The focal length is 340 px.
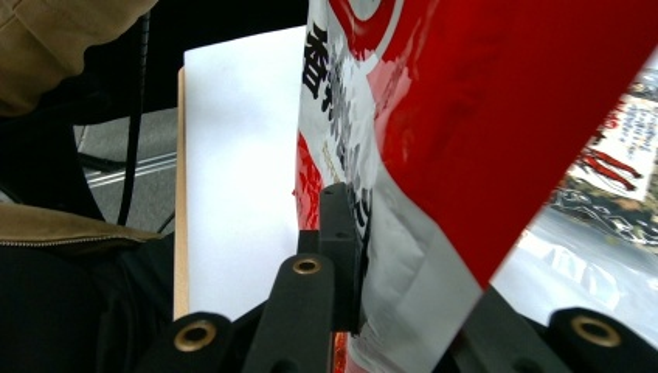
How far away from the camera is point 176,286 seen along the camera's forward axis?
0.741 feet

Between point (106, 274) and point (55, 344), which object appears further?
point (106, 274)

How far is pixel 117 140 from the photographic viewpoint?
1531 mm

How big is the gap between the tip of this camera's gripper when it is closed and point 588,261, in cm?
16.9

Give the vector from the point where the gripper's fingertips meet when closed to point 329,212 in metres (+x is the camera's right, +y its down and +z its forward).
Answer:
(-0.009, 0.000, -0.025)

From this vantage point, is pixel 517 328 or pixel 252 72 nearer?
pixel 517 328

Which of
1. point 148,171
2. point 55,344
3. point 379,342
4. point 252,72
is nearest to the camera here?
point 379,342

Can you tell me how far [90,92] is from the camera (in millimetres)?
366

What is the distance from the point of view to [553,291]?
194 mm

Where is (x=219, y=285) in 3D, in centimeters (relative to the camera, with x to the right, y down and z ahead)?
(-7.0, 6.4, 21.8)

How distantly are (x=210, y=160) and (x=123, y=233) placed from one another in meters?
0.159

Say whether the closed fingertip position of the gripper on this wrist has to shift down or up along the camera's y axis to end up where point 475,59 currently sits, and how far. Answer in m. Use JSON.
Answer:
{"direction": "up", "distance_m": 0.022}

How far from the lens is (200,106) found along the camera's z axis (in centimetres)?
35.7

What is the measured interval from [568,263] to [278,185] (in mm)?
203

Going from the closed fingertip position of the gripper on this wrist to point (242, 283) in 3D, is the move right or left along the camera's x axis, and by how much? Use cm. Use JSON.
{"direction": "left", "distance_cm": 6.4}

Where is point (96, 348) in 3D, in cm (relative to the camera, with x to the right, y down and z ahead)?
(-15.8, 11.0, 22.8)

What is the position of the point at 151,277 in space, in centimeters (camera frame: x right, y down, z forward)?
(-16.3, 8.3, 30.8)

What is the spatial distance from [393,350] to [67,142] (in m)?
0.460

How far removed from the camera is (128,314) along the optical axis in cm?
25.9

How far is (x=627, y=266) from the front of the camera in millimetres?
184

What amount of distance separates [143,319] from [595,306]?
0.306 m

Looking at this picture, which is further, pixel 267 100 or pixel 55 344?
pixel 267 100

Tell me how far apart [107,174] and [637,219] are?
5.182 feet

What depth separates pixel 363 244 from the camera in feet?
0.245

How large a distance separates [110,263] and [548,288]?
360 millimetres

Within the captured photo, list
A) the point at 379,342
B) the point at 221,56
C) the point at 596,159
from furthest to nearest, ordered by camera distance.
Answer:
1. the point at 221,56
2. the point at 596,159
3. the point at 379,342

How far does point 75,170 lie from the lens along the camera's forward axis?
413 mm
